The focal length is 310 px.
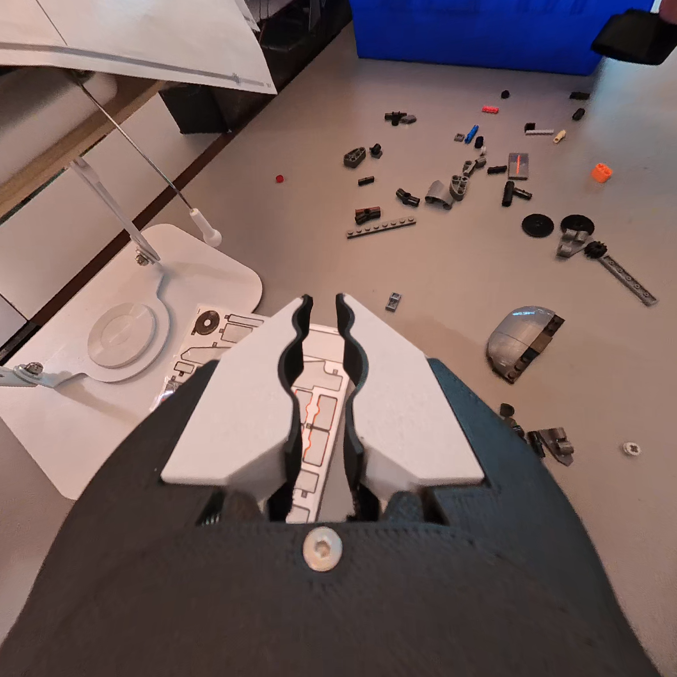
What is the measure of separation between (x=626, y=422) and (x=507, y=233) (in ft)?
0.535

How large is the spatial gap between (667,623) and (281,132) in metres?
0.496

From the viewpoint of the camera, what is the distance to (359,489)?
8.26 inches

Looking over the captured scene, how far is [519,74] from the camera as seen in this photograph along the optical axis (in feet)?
1.155

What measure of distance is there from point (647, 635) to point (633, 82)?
462 millimetres

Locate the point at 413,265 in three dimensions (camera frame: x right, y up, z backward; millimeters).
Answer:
(64, 64, -275)

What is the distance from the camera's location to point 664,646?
6.77 inches

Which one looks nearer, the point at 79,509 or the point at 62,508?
the point at 79,509

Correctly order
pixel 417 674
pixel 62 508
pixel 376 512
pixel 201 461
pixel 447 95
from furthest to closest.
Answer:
pixel 447 95
pixel 62 508
pixel 376 512
pixel 201 461
pixel 417 674

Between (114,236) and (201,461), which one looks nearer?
(201,461)

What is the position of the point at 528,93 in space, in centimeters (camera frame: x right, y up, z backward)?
(20.2, 26.2, -33.9)

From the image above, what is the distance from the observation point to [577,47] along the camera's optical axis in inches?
12.54

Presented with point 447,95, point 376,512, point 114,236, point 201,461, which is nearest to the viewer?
point 201,461

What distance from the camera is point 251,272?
0.287 metres

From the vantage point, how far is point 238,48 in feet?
0.592

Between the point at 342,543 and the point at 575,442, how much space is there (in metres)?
0.223

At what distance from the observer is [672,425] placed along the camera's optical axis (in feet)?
0.686

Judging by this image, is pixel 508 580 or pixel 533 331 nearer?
pixel 508 580

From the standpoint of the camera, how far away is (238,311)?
27.3 centimetres

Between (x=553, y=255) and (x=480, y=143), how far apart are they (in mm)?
138

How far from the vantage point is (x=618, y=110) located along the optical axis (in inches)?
12.39

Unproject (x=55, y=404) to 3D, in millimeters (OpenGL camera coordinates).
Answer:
(-240, -55, -257)

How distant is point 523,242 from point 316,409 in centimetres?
22.1
